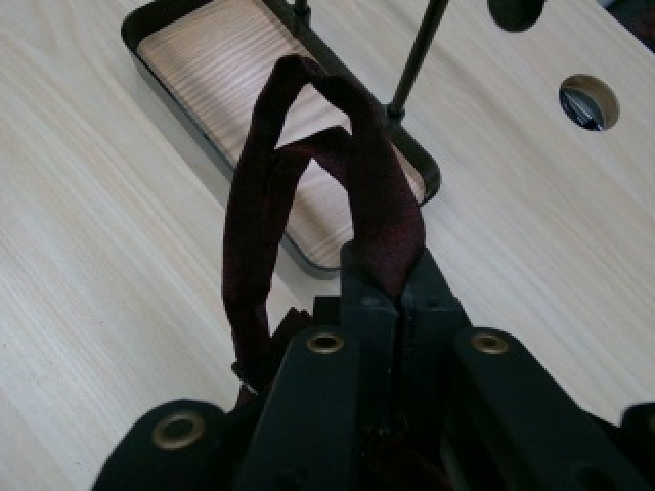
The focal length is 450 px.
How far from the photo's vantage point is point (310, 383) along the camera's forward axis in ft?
0.206

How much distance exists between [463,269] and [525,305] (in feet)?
0.148

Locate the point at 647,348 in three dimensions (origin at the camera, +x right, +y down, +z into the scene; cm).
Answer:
(20.6, 6.7, 27.8)

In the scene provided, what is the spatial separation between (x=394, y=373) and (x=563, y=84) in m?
0.341

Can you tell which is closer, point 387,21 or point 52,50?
point 52,50

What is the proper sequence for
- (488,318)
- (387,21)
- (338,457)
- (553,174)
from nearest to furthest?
1. (338,457)
2. (488,318)
3. (553,174)
4. (387,21)

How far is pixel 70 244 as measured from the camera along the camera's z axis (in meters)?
0.257

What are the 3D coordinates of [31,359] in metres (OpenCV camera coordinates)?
(-0.156, 0.060, 0.238)

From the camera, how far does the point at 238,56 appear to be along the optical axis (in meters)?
0.294

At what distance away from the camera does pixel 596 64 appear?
34.1cm

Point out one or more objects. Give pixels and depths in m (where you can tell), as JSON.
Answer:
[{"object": "tray", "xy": [203, 62], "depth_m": 0.290}, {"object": "strap", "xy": [260, 205]}]

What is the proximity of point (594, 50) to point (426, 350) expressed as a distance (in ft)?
1.228

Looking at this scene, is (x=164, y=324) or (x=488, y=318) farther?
(x=488, y=318)

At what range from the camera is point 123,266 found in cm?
25.6

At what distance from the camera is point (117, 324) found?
247 millimetres

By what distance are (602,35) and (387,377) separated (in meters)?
0.394

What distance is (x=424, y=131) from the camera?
1.000 feet

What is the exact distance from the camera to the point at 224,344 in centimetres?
25.0
